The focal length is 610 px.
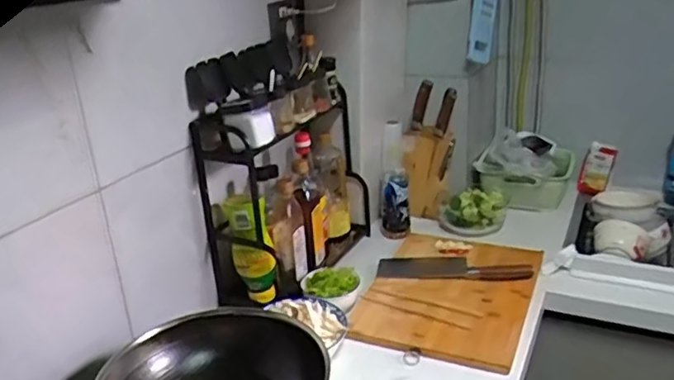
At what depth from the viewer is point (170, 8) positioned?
975 mm

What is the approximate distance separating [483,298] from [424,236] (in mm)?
281

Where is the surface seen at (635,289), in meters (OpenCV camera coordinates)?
(0.578, 0.193, 1.181)

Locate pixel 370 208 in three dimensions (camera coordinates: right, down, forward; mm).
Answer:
(78, 43, 1415)

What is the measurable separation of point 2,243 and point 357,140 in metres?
0.76

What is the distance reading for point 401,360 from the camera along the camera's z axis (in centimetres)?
103.5

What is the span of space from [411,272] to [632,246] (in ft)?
1.61

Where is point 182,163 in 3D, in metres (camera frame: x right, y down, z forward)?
(-0.269, -0.045, 1.066)

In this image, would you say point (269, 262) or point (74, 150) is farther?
point (269, 262)

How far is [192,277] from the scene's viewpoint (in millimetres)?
1113

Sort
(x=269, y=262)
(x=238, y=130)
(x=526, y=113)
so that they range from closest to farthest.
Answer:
(x=238, y=130) → (x=269, y=262) → (x=526, y=113)

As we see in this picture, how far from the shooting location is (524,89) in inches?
60.22

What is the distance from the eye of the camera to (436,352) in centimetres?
103.3

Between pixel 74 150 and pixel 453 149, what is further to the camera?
pixel 453 149

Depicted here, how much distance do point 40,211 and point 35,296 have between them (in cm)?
11.7

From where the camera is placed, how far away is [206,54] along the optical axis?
1056 mm

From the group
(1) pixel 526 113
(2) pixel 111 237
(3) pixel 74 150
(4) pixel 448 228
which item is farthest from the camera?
(1) pixel 526 113

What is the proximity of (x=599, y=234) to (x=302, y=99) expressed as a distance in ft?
2.41

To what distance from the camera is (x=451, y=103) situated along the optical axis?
54.09 inches

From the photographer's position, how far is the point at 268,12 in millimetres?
1223

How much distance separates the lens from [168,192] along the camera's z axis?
3.444 ft

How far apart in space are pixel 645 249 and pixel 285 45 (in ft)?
2.96

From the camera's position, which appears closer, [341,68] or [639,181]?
[341,68]
